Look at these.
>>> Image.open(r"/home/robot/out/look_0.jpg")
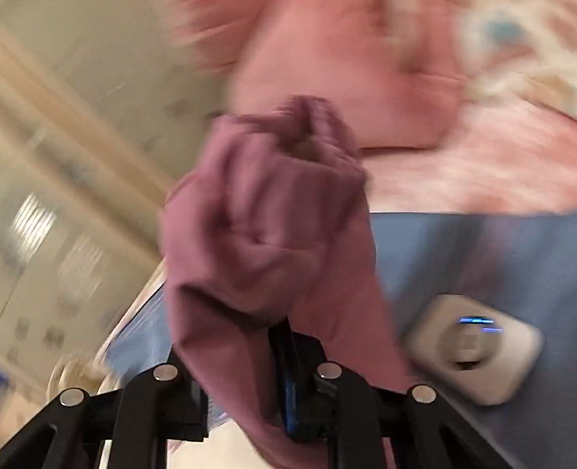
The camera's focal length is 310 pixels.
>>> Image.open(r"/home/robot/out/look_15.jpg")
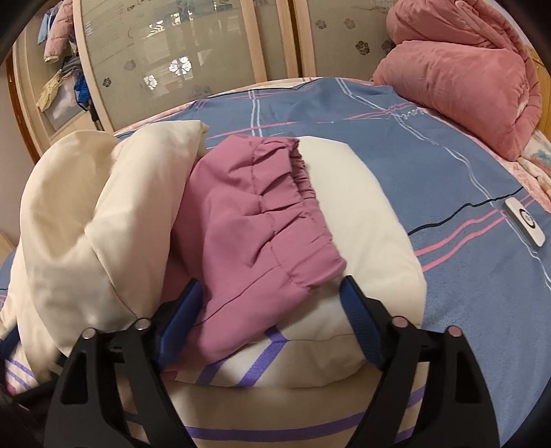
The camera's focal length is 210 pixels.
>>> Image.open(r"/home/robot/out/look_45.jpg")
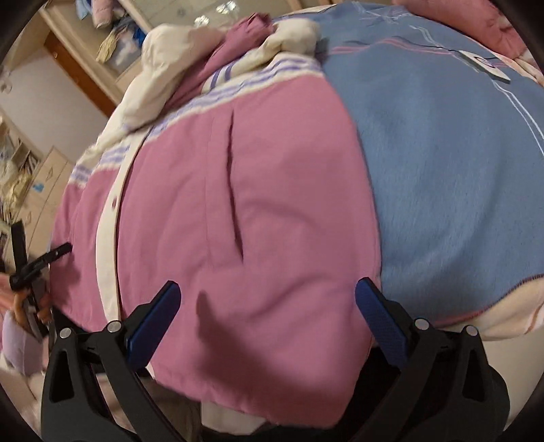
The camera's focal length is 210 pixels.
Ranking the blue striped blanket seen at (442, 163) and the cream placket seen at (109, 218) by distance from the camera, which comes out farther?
cream placket
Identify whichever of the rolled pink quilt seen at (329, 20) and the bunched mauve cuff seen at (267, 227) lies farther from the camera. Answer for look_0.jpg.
rolled pink quilt
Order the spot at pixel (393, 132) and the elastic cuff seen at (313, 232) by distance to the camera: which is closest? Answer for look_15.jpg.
elastic cuff seen at (313, 232)
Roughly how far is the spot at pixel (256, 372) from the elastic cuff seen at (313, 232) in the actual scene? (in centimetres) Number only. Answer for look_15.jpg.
7.8
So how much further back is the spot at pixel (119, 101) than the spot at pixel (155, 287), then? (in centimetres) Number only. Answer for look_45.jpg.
95.6
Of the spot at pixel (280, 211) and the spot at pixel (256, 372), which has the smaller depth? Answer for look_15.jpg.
spot at pixel (256, 372)
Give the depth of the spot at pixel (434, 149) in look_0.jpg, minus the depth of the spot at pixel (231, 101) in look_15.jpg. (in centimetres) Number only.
-19.2
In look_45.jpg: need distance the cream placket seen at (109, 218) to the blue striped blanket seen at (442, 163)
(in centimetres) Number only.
31.3
